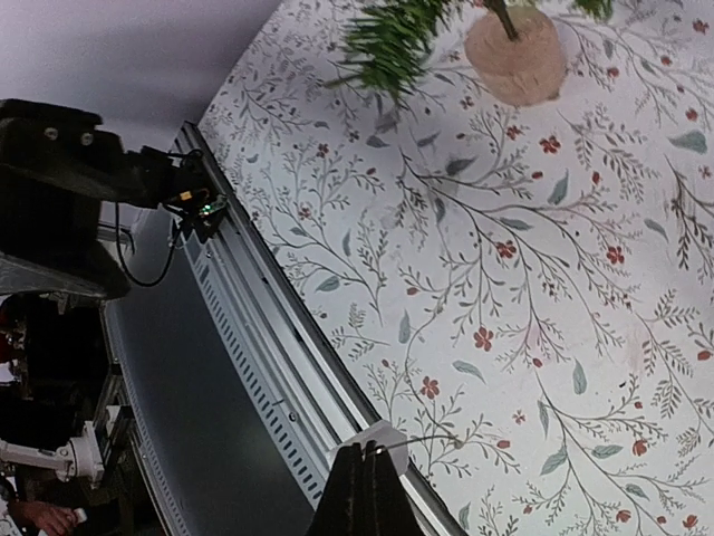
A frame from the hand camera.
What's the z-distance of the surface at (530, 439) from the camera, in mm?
251 millimetres
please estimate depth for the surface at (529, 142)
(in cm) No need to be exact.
29 centimetres
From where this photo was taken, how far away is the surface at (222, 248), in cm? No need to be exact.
52 centimetres
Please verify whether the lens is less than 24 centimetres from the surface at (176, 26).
no
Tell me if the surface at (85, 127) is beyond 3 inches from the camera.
yes
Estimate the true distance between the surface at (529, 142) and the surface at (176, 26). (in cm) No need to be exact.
63 centimetres
